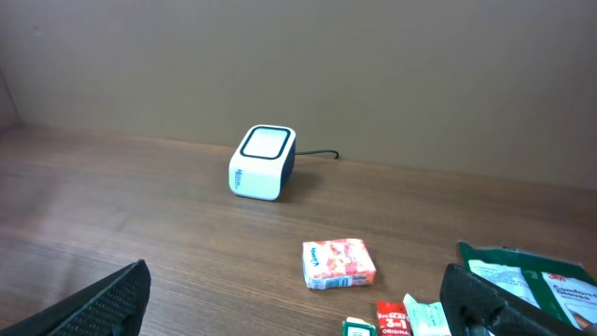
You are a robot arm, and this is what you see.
the surface at column 478, row 69 observed depth (cm) = 51
distance camera to the surface at column 16, row 168 (cm) = 59
range to the surface at column 184, row 172 (cm) = 58
the surface at column 118, row 300 z-depth (cm) = 8
the surface at column 473, row 26 depth (cm) = 48
measured depth of the surface at column 305, row 225 (cm) = 43
the surface at column 390, row 315 range from camera (cm) = 29
